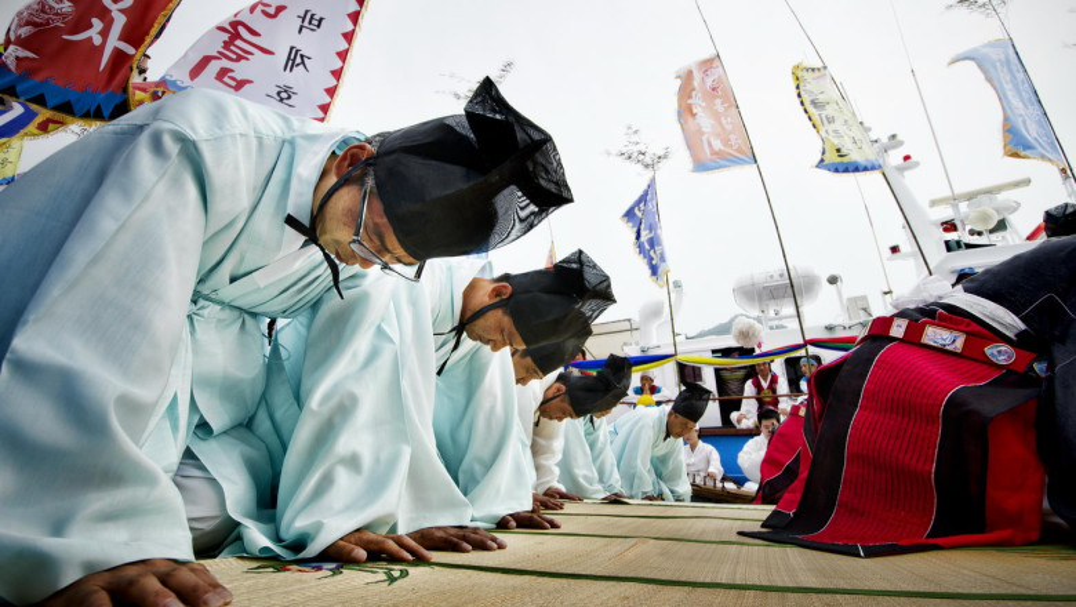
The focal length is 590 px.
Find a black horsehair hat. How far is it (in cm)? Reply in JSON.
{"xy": [469, 178], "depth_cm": 83.7}
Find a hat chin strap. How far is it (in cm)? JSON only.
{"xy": [313, 222], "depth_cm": 81.8}
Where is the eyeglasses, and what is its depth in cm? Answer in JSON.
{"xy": [370, 251], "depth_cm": 84.5}
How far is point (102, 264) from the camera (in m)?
0.581
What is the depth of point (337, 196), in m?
0.824
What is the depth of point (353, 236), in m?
0.827
